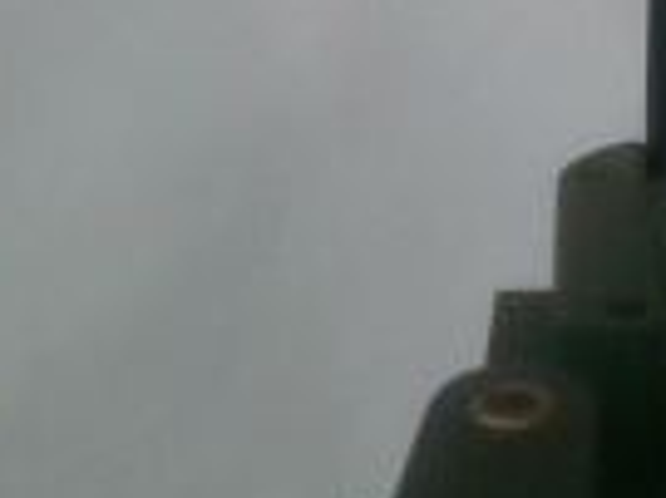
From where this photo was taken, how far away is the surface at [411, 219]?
About 0.172 meters.
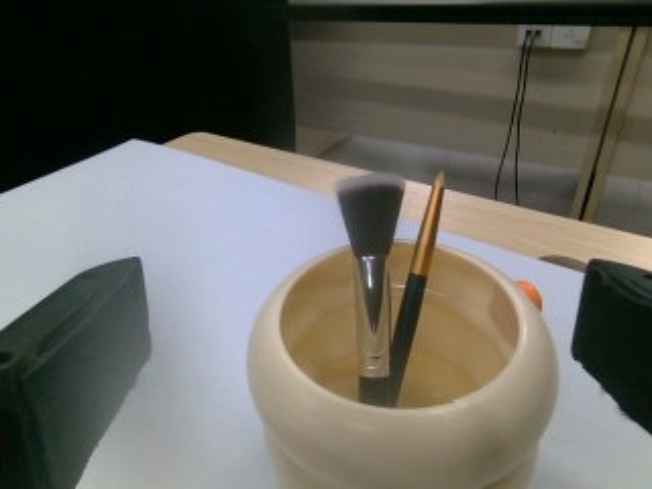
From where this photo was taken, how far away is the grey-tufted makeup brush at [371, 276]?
About 0.167 meters.
